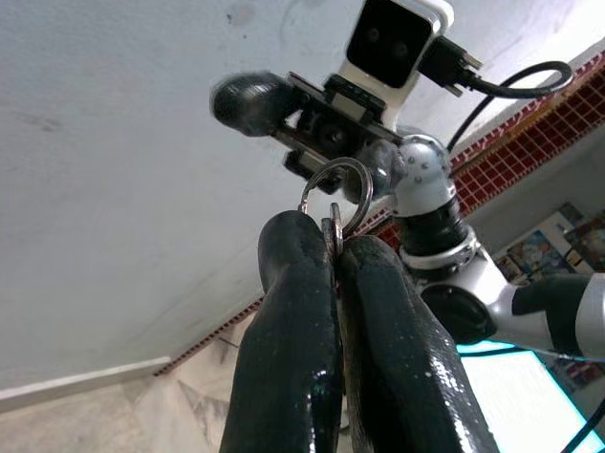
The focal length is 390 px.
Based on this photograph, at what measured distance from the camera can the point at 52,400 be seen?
94.0 cm

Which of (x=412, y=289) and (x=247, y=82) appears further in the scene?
(x=247, y=82)

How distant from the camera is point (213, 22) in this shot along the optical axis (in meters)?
0.36

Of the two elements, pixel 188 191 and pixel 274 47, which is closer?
pixel 274 47

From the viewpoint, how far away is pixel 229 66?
0.42m

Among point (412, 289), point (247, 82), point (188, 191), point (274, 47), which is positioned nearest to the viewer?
point (412, 289)

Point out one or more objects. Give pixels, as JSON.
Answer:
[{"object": "key ring", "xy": [336, 190]}]

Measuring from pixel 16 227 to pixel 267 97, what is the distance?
1.324 feet

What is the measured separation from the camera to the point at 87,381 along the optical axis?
982 mm

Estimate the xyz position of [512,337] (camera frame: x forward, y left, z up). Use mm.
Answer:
(314, -171, -91)

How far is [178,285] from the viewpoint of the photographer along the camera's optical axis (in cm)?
86.7

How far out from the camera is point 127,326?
2.924ft

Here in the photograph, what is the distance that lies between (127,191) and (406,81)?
1.300ft

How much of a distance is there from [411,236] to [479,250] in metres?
0.07

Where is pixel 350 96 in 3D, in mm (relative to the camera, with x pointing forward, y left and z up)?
(212, -26, 72)

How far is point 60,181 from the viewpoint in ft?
1.36

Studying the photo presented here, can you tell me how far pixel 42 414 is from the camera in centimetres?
90.7

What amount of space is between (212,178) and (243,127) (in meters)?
0.41
